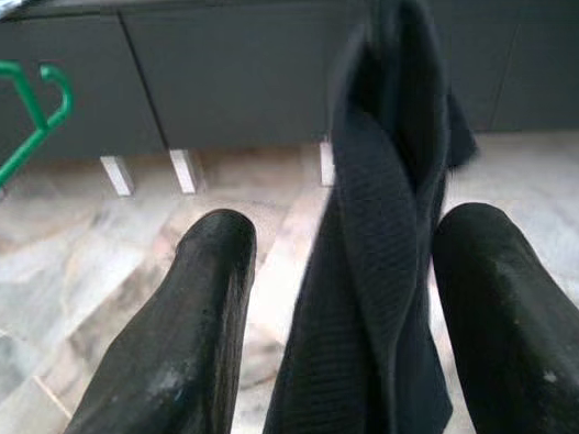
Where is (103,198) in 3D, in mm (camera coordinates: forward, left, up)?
(1249, 518, 51)

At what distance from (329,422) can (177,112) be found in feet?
3.107

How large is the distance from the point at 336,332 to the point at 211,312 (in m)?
0.020

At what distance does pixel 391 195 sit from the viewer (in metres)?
0.072

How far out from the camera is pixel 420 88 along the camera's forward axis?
3.12 inches

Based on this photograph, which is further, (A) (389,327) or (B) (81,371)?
(B) (81,371)

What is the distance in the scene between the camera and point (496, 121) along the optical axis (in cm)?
91.7

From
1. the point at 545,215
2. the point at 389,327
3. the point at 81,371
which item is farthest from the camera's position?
the point at 545,215

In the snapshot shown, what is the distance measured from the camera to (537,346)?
5.9 cm

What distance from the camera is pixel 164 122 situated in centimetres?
96.5

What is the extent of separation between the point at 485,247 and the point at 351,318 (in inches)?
1.12

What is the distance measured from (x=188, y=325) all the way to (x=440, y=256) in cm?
5.4

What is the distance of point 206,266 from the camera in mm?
76

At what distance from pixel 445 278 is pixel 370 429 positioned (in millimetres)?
33

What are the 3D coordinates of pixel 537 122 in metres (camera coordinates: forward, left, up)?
(0.913, -0.535, 0.203)

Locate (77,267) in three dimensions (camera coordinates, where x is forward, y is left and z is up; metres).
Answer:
(1.072, 0.508, -0.122)

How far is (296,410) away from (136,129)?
99.3 cm

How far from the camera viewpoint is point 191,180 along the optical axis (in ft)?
3.917

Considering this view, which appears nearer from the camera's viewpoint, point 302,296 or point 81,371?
point 302,296

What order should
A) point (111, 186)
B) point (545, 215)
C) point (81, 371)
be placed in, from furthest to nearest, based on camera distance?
point (111, 186) > point (545, 215) > point (81, 371)

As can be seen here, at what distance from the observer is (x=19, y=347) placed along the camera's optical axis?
3.050ft

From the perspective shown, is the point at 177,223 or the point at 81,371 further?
the point at 177,223

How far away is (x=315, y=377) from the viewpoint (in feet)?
0.227
